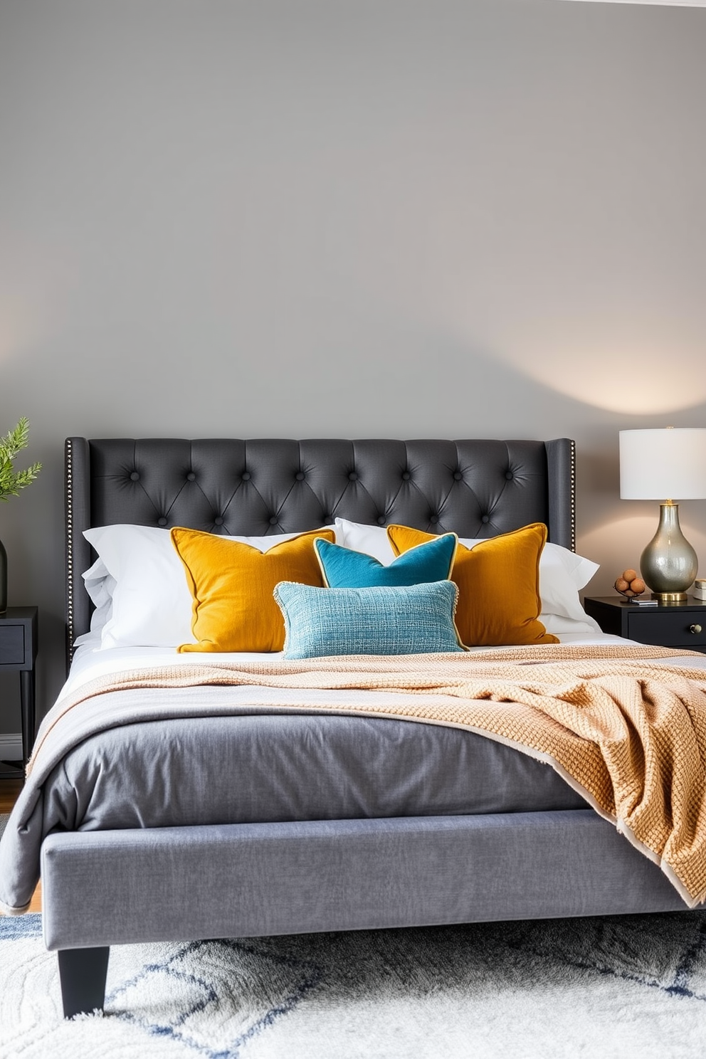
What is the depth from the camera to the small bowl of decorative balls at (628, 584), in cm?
335.4
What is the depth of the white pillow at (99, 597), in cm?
309.0
